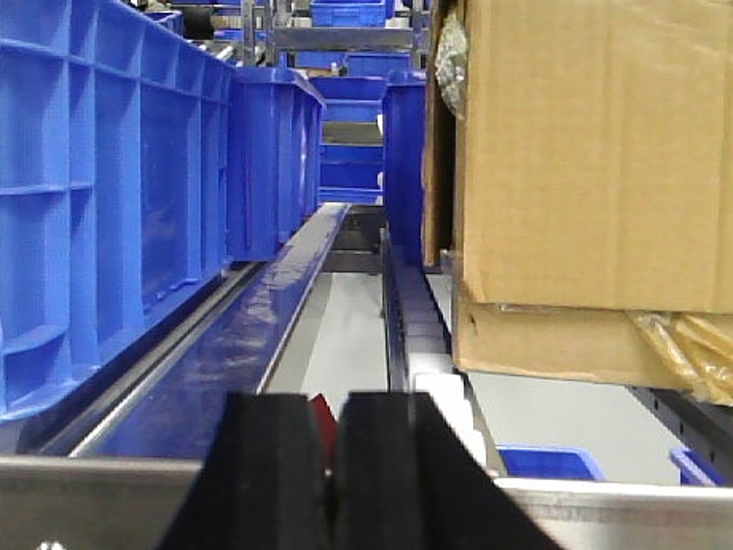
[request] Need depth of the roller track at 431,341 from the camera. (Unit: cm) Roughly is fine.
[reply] Around 45 cm.
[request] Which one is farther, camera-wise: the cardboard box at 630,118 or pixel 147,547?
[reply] The cardboard box at 630,118.
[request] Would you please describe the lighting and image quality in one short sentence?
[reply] The scene is brightly lit, though the image is slightly soft and grainy.
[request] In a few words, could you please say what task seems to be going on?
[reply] Handling containers on storage racking, it seems.
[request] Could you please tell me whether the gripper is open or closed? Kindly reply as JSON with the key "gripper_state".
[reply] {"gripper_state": "nearly closed"}
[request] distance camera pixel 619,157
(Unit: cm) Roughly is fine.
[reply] Around 35 cm.
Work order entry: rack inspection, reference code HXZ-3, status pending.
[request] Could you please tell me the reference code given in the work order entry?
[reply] The reference code is HXZ-3.
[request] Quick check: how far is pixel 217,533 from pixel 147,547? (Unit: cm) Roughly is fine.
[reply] Around 15 cm.
